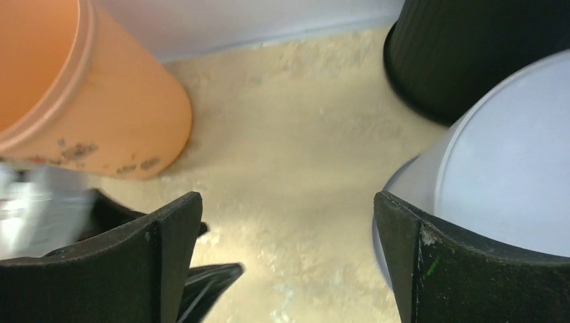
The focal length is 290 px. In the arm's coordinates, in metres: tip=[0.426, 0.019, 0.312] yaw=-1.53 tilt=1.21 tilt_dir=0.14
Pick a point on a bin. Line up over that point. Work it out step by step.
Bin: pixel (511, 175)
Going straight down, the gripper lands at: (340, 234)
Offset right in the image ≈ 0.118 m
Offset up in the image ≈ 0.012 m
Image right, in the arm's axes = (cos(yaw), sin(yaw)) = (cos(-1.53), sin(-1.53)) = (0.041, -0.999)
Image up, in the arm's axes = (-sin(yaw), cos(yaw)) = (0.999, 0.041)
Move = offset right × image right + offset up × image up = 0.118 × (0.041, -0.999) + 0.012 × (0.999, 0.041) = (0.017, -0.117) m
Goal = tip + move = (0.426, 0.019) + (0.017, -0.117) = (0.443, -0.098) m
Length of the move = √(0.017² + (-0.117)²) = 0.118 m
Lined up to begin with (within 0.02 m)? 0.118 ≥ 0.02, so no
